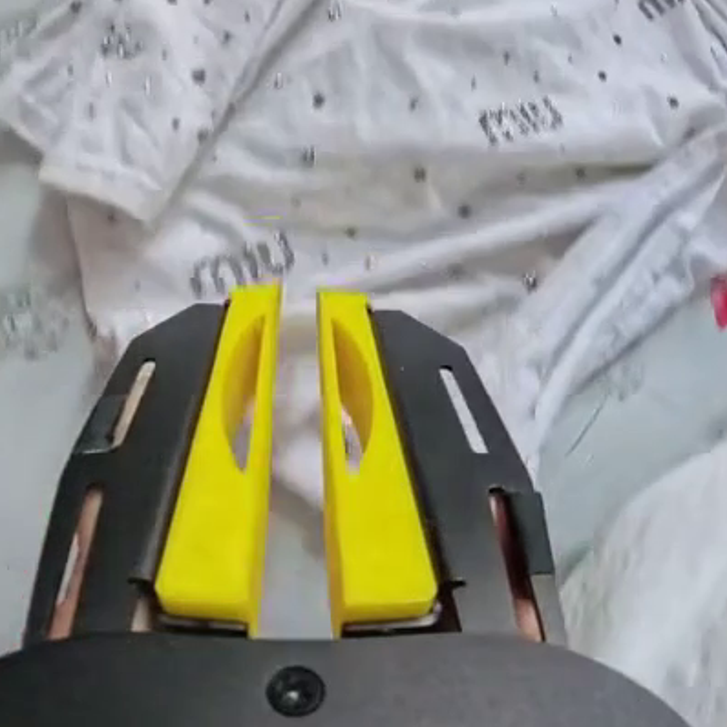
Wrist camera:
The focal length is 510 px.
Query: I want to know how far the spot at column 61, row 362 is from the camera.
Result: 28.4cm
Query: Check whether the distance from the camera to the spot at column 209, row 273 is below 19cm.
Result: no
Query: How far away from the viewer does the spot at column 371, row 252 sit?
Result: 32.2cm
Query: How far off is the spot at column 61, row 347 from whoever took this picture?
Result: 28.4cm
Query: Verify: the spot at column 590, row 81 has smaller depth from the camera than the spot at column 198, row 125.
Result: no
